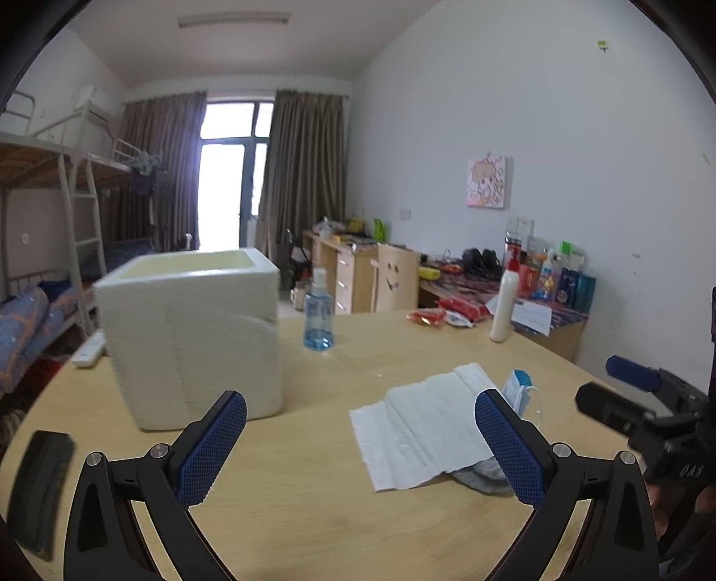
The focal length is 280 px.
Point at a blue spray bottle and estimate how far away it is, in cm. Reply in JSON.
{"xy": [319, 314], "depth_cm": 42.4}
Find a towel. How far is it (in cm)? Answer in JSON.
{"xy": [426, 429], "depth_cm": 24.4}
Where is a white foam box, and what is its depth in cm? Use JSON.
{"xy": [192, 331], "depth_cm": 20.5}
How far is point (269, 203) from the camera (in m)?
3.198
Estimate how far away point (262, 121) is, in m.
2.929
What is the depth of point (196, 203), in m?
2.904
